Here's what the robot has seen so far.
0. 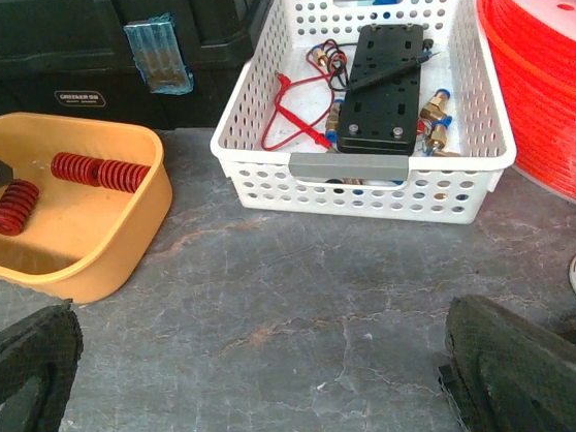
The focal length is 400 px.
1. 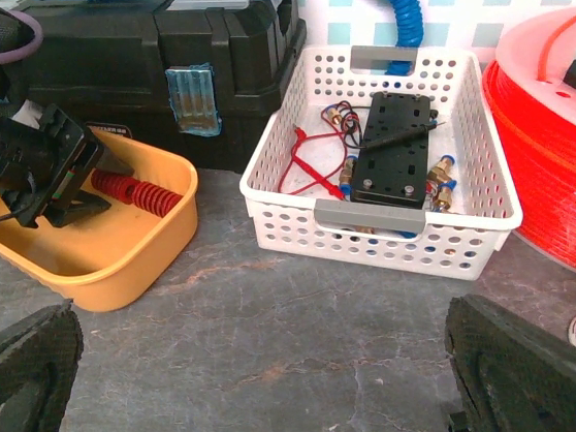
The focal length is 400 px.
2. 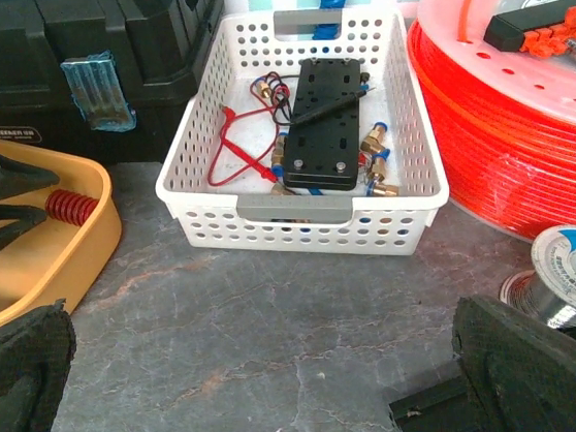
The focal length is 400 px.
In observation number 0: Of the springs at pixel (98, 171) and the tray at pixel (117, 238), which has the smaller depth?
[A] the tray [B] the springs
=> A
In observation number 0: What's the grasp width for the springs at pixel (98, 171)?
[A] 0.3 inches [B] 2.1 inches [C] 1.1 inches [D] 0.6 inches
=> C
